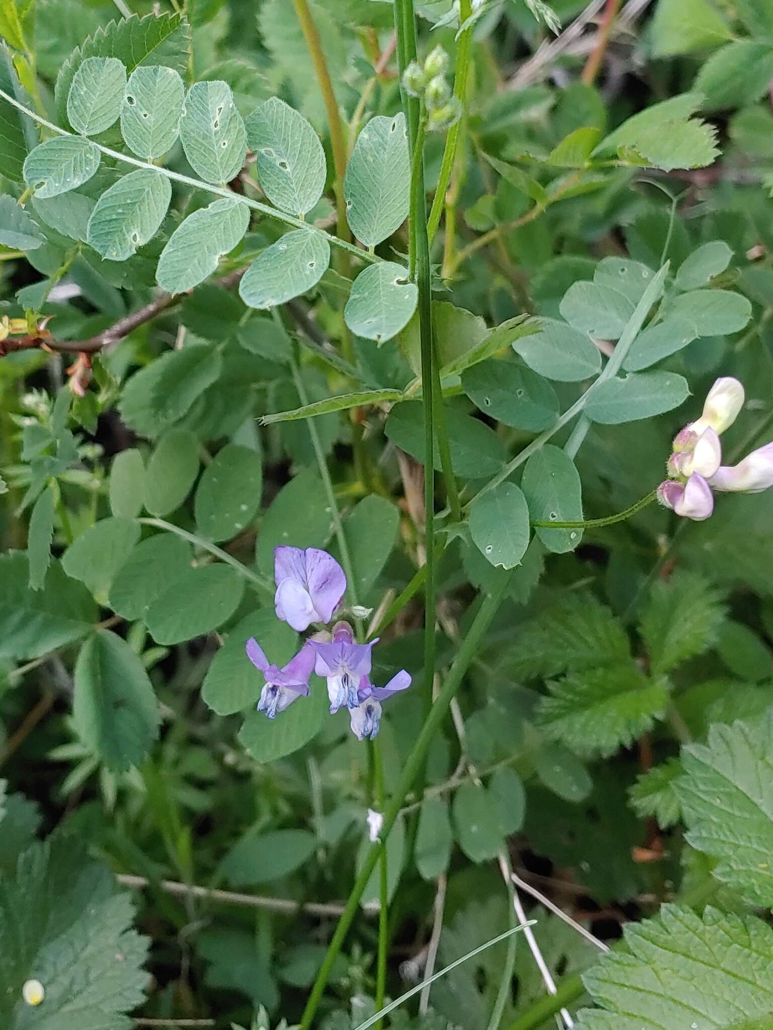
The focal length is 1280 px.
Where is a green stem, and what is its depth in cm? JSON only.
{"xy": [602, 520], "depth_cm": 20.2}
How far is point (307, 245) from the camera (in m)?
0.198
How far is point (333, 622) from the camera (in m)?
0.217
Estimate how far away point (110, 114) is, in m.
0.212
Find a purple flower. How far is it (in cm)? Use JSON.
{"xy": [342, 666], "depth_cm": 20.7}
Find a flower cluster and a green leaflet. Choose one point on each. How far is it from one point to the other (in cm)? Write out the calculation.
Flower cluster: at (325, 648), depth ≈ 20.7 cm
Green leaflet: at (378, 180), depth ≈ 20.0 cm
Difference in the image plane ≈ 7.5 cm
Depth difference = 20.7 − 20.0 = 0.7 cm
Distance = √(difference in the image plane² + depth difference²) = √(7.5² + 0.7²) = 7.5 cm
